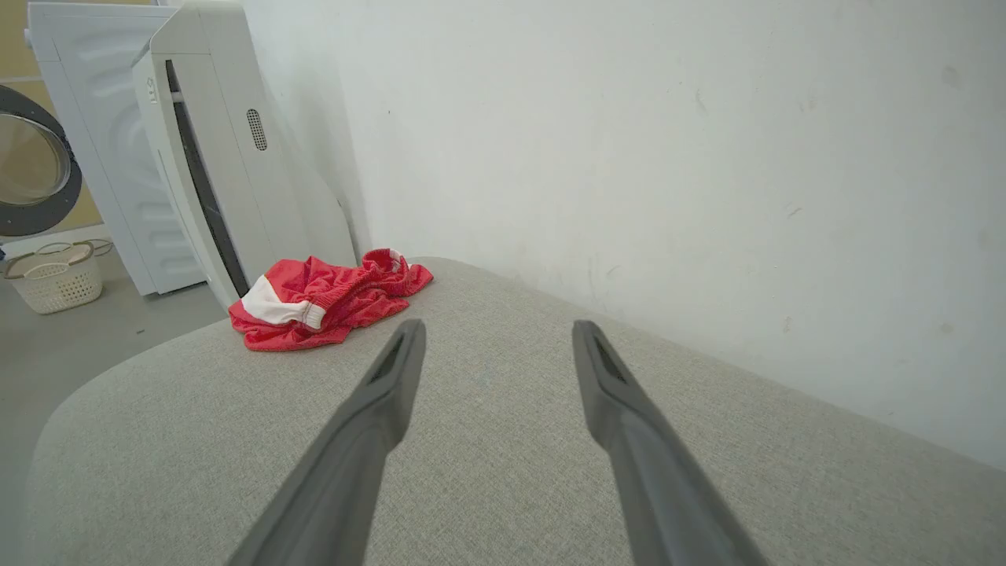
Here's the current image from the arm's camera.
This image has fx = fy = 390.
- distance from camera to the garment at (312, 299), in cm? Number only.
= 37.0
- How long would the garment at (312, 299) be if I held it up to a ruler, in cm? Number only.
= 21.7
